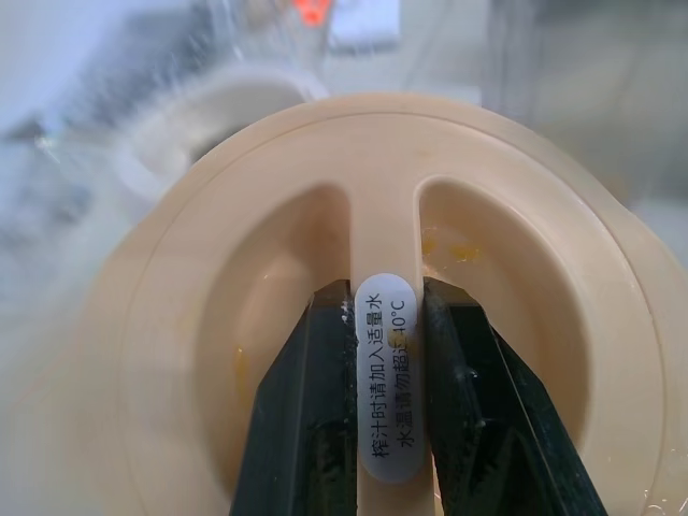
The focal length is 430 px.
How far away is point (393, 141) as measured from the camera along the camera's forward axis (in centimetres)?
11.1

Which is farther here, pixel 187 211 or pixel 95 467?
pixel 187 211

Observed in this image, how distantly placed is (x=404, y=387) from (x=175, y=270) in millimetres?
63

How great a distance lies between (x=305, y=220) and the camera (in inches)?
4.42

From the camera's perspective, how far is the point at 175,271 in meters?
0.104

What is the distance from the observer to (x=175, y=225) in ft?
0.359

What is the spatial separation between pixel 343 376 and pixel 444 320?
0.023 metres

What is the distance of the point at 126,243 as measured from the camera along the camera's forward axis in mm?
110

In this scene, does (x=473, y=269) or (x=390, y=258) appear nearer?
(x=390, y=258)

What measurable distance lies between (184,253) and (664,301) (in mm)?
117

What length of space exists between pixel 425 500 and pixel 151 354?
0.066m

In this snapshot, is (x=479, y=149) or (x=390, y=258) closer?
(x=390, y=258)

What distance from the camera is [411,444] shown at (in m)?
0.076

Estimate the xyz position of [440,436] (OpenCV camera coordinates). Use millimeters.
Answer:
(16, 30, 70)

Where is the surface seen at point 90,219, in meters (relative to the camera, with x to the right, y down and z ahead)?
(-0.233, -0.035, 0.387)

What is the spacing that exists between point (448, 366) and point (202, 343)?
0.060 m

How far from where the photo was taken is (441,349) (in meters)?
0.072

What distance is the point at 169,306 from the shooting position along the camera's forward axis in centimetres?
10.1

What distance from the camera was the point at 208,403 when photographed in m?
0.094

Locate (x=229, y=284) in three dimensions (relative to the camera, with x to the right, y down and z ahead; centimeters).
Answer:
(-2.9, 0.7, 10.7)
